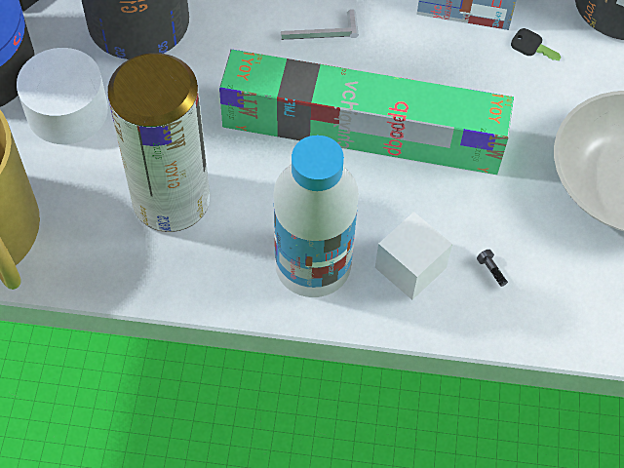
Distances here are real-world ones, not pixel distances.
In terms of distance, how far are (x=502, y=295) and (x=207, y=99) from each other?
0.254m

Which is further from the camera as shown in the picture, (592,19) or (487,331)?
(592,19)

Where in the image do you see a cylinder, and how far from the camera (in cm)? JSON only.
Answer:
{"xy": [62, 96], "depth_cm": 80.2}

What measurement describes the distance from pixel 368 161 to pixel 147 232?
0.530 ft

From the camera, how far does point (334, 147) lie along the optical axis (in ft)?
2.207

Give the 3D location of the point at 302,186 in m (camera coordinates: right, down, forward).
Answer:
(-0.005, -0.027, 0.674)

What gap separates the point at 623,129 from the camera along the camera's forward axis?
2.724 ft

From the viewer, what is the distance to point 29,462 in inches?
59.85

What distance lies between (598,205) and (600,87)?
105mm

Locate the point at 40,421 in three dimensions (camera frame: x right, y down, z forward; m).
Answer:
(-0.358, 0.248, 1.547)

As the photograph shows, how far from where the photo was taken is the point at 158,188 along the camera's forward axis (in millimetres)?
739

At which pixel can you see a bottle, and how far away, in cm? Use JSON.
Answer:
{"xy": [315, 218], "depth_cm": 68.7}

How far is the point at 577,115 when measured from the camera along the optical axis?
81.4 cm

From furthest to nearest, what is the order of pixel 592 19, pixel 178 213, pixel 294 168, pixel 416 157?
pixel 592 19
pixel 416 157
pixel 178 213
pixel 294 168

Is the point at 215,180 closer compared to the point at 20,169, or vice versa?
the point at 20,169

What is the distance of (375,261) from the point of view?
775mm

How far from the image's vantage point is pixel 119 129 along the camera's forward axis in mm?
698

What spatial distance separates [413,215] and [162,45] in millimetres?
232

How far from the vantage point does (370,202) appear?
80.7 cm
